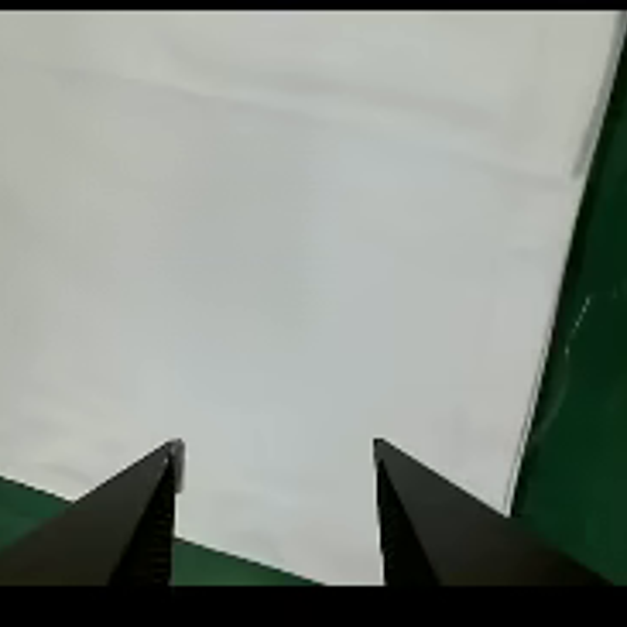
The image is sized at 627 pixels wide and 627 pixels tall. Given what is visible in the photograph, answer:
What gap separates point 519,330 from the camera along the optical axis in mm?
280

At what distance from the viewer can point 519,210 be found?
0.270 metres

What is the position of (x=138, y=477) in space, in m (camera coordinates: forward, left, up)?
(0.140, 0.032, -0.030)

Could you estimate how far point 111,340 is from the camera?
1.076ft

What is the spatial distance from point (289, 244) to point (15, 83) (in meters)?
0.130

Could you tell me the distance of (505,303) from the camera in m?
0.279

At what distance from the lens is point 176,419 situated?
330 mm

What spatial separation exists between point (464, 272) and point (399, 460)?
0.435 ft

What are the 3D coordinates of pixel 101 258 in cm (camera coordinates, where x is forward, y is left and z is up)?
(31.8, 8.8, 2.3)

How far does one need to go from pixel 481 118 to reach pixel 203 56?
0.329 ft

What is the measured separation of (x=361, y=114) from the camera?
0.275m

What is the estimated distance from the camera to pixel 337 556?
0.327 metres

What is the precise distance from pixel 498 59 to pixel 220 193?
106mm

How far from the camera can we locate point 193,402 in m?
0.325

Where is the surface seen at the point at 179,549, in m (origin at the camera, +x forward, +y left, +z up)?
(0.352, 0.061, -0.108)

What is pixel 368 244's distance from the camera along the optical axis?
0.939 feet

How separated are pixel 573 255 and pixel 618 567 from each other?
0.117 meters

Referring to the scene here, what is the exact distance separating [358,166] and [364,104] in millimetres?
21
